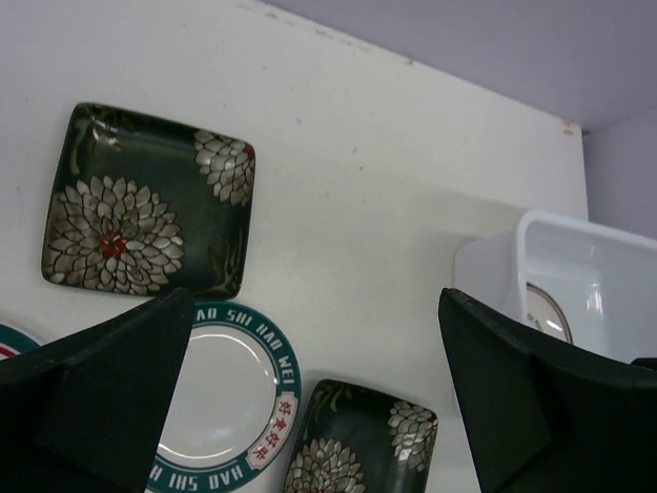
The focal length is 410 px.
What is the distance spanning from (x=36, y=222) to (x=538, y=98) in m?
0.811

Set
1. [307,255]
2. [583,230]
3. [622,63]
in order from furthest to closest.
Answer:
[622,63] > [583,230] > [307,255]

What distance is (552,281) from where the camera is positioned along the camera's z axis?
727 mm

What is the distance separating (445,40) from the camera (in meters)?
0.623

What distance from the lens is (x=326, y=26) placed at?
595mm

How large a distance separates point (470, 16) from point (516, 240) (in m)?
0.329

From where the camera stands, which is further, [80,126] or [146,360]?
[80,126]

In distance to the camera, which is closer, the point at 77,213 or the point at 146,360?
the point at 146,360

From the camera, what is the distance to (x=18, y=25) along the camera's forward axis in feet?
1.370

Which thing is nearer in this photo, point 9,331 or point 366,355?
point 9,331

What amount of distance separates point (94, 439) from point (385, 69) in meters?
0.642

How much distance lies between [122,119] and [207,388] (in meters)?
0.298

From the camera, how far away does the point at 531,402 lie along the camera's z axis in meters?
0.083

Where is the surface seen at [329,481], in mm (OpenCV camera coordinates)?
(1, 280, 481)

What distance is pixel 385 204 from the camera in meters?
0.589

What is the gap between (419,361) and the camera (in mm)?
573

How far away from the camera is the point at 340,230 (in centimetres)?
55.0

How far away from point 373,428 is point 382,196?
0.312 metres

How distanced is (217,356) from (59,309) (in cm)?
16.0

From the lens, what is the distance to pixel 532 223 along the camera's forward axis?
520 millimetres

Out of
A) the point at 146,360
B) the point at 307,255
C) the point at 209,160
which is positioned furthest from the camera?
the point at 307,255

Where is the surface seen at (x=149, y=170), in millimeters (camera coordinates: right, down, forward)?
(-193, -82, 443)

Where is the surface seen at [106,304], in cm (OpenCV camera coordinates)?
(-22.4, 5.9, 41.3)
